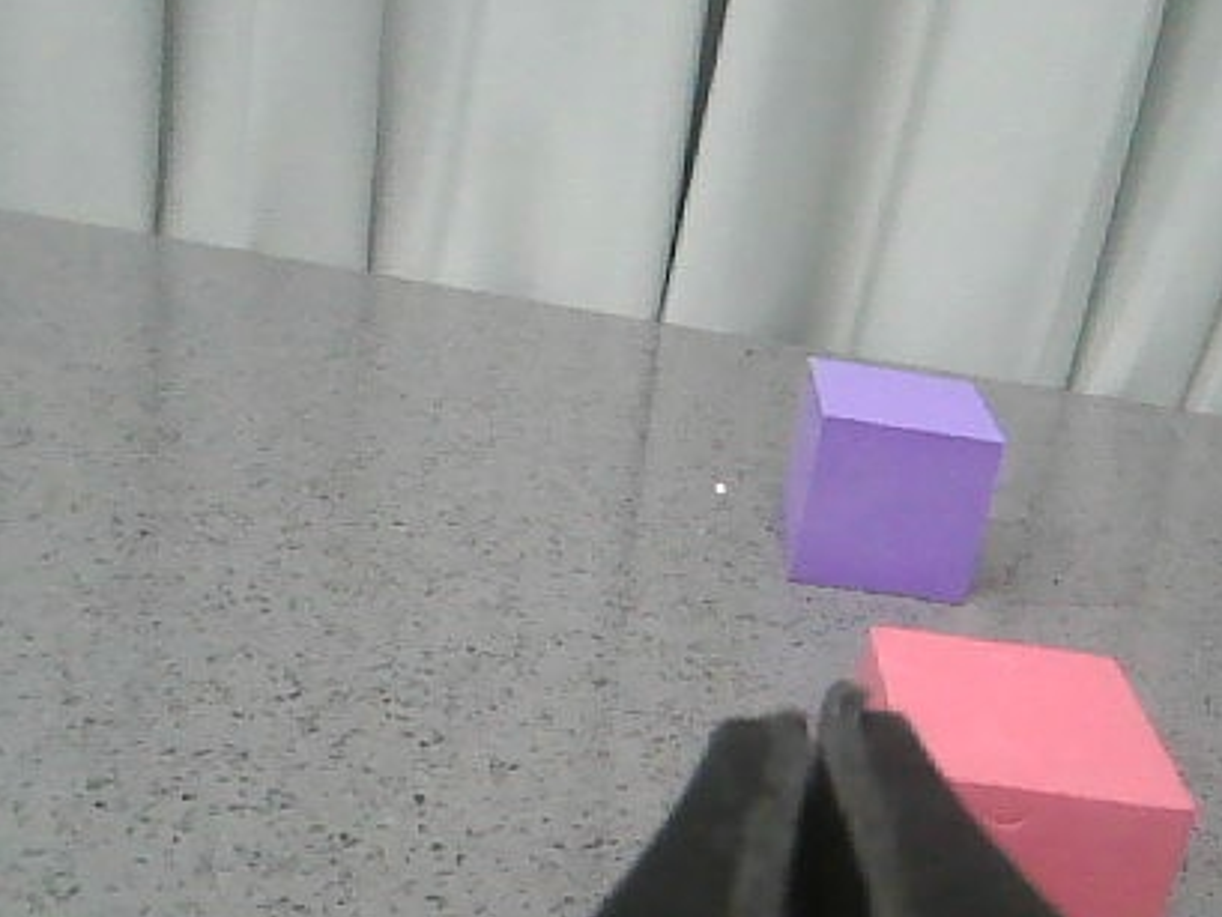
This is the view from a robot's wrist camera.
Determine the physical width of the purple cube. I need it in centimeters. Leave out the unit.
6.6

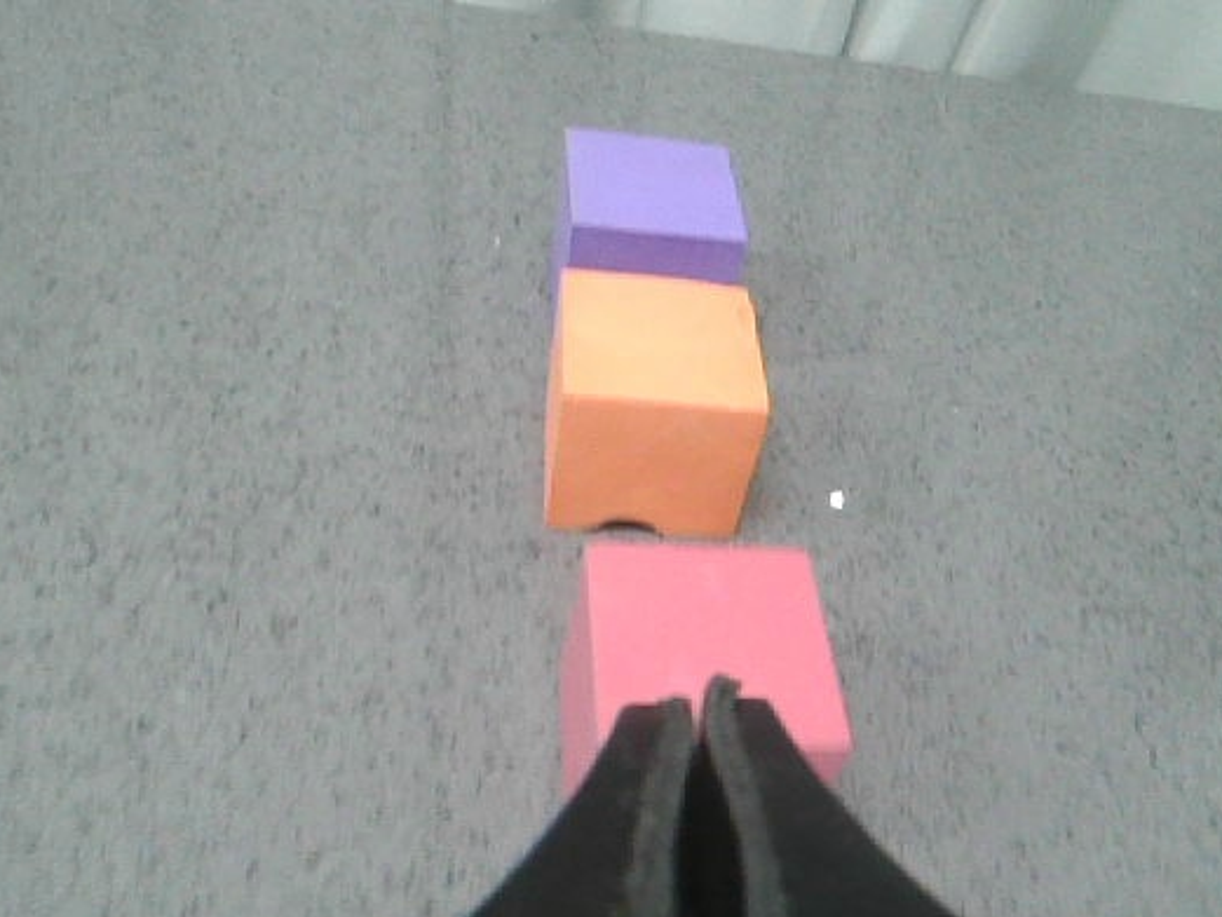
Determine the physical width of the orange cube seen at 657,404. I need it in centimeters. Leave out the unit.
6.4

